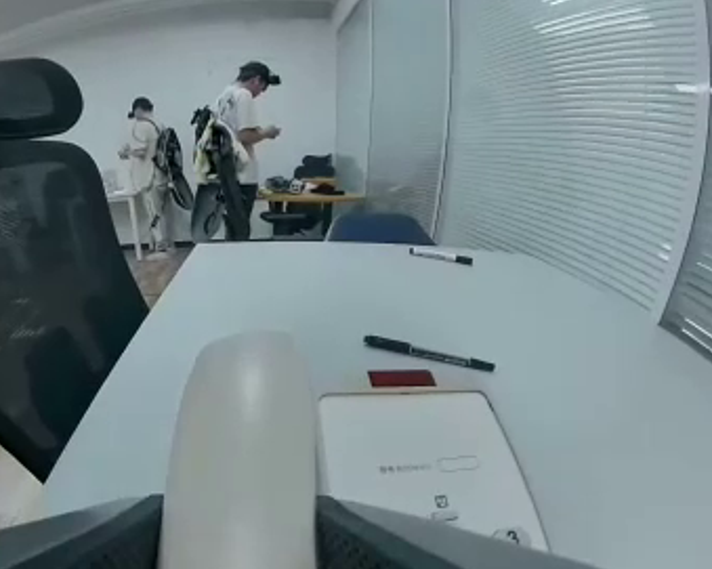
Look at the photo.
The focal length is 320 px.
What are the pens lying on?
A white table
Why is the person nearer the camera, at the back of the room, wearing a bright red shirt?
The shirt is white, not red.
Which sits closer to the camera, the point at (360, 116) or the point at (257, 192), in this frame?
the point at (257, 192)
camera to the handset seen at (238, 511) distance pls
0.07 m
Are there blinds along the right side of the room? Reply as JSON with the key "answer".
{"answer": "yes"}
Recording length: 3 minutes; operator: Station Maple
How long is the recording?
The recording is 3 minutes long.
